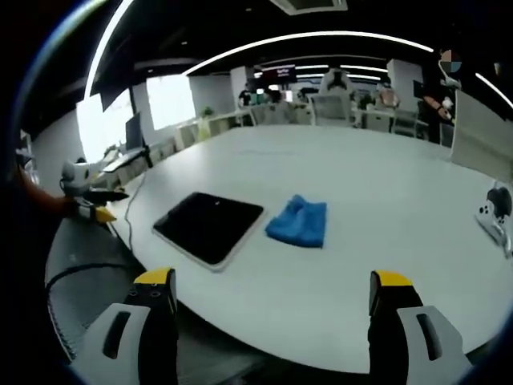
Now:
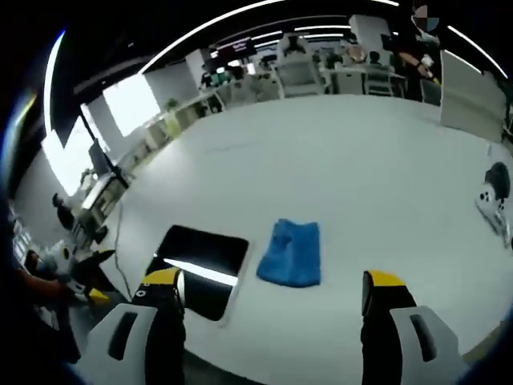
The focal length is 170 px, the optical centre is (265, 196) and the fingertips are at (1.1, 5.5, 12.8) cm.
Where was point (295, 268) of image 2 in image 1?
[302, 229]
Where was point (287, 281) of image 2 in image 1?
[293, 237]
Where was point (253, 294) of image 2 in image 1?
[258, 247]
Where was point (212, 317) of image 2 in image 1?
[211, 260]
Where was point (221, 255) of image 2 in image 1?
[235, 215]
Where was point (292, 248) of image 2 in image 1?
[302, 216]
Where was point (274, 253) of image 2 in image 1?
[285, 217]
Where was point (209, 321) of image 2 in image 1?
[206, 265]
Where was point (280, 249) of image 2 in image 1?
[291, 214]
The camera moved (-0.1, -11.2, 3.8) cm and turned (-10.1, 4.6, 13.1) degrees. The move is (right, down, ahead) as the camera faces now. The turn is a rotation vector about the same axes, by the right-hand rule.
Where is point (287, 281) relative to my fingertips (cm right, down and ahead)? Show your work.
In image 1: (293, 237)
Lens distortion: too large to triangulate
Estimated depth ≈ 22.2 cm
Right of the camera ≈ 3.2 cm
Down from the camera ≈ 12.3 cm
Offset = (right, down, depth) - fingertips = (3.2, 12.3, 22.2) - (1.1, 5.5, 12.8) = (2.1, 6.8, 9.4) cm
Would closing now pinch that exact spot? no
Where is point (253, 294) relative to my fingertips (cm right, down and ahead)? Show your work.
In image 1: (258, 247)
Lens distortion: too large to triangulate
Estimated depth ≈ 22.9 cm
Right of the camera ≈ -1.8 cm
Down from the camera ≈ 15.1 cm
Offset = (right, down, depth) - fingertips = (-1.8, 15.1, 22.9) - (1.1, 5.5, 12.8) = (-2.9, 9.6, 10.1) cm
Would closing now pinch that exact spot? no
